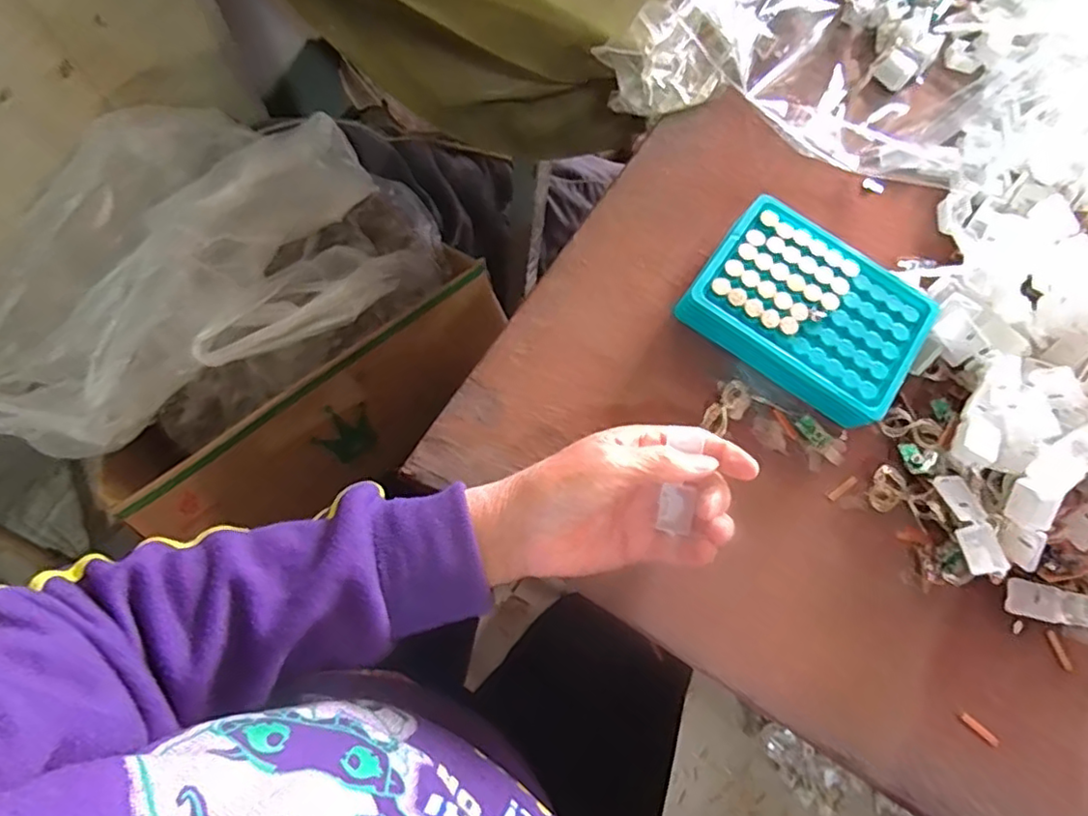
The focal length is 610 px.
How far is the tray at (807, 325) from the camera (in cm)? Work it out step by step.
Opposite edges: (713, 251), (905, 378)
Actual size ≈ 14.4 cm
Apparent size = √((905 − 713)² + (378 − 251)²) = 230 px
Depth = focal length × actual size / apparent size = 610 × 14.4 / 230 = 38.2 cm
